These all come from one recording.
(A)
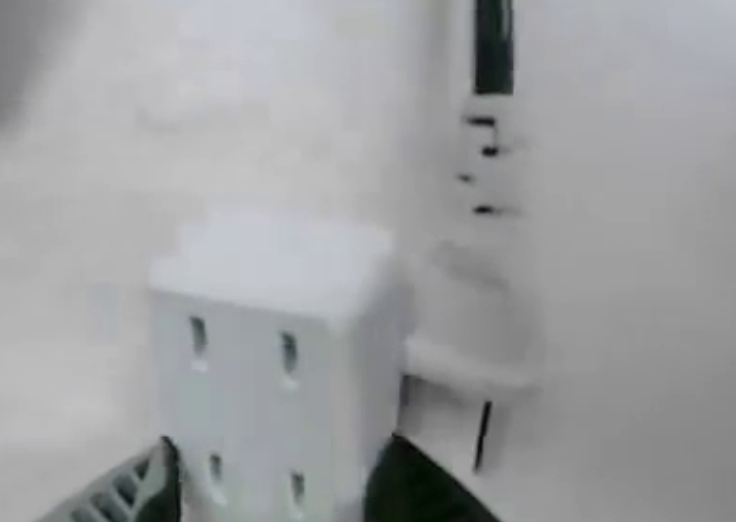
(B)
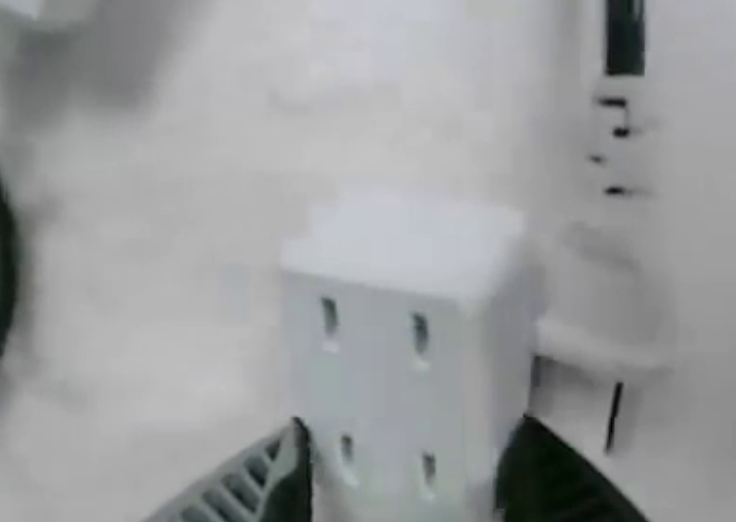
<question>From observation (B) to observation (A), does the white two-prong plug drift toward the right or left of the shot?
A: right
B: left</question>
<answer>B</answer>
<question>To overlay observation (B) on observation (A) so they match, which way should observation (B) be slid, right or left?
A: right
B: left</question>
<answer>B</answer>
